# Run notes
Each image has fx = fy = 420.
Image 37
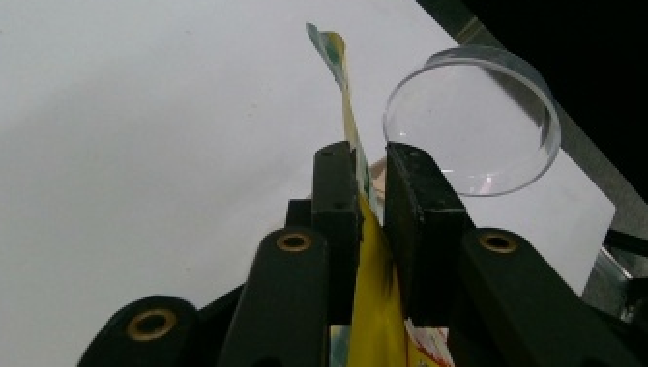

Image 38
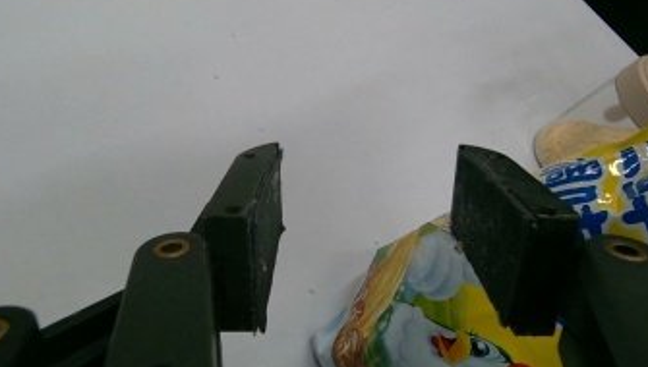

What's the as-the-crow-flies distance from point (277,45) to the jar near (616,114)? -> 0.234 metres
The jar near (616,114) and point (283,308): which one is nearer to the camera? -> Point (283,308), by the look of it.
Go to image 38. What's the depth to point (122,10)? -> Maybe 0.248 metres.
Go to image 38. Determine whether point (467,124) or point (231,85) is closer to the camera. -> point (231,85)
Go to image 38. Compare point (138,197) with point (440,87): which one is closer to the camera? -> Point (138,197) is closest.
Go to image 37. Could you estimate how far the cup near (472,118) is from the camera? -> It's roughly 0.203 metres from the lens.
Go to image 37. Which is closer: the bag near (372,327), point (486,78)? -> The bag near (372,327).
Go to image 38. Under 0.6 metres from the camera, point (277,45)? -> yes
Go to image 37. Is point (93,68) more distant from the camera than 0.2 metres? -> yes
